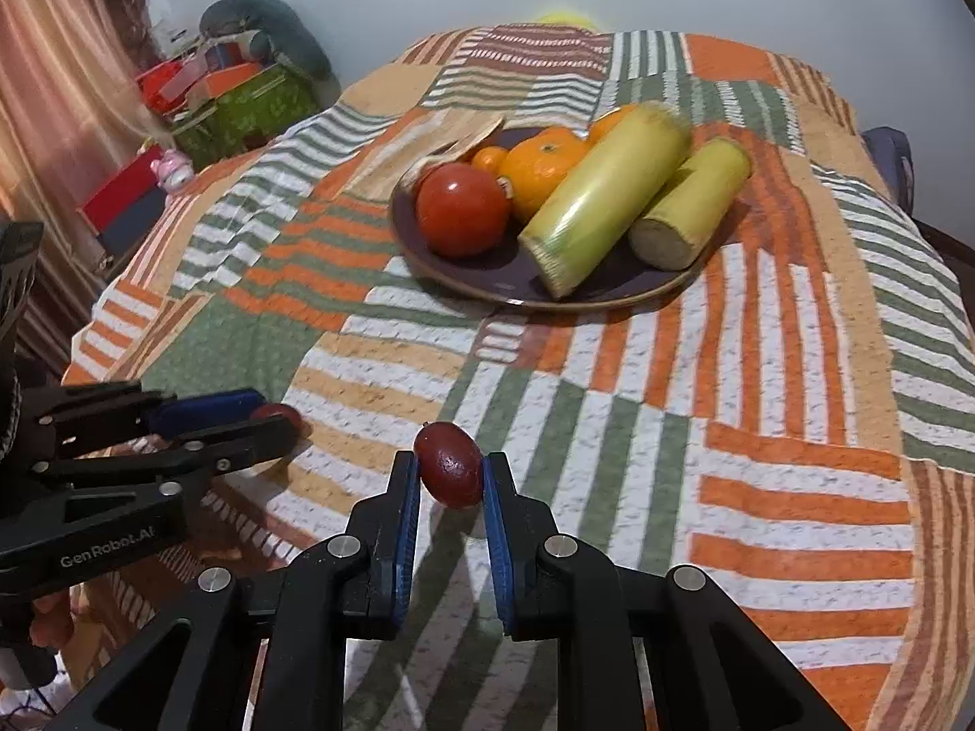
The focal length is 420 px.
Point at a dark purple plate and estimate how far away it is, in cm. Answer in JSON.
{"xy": [501, 274], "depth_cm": 21.3}
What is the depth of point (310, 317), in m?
0.232
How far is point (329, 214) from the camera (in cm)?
28.1
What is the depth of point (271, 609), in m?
0.062
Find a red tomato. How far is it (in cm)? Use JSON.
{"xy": [463, 209], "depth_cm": 19.4}
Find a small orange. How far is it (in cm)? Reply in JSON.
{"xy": [490, 156], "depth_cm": 23.2}
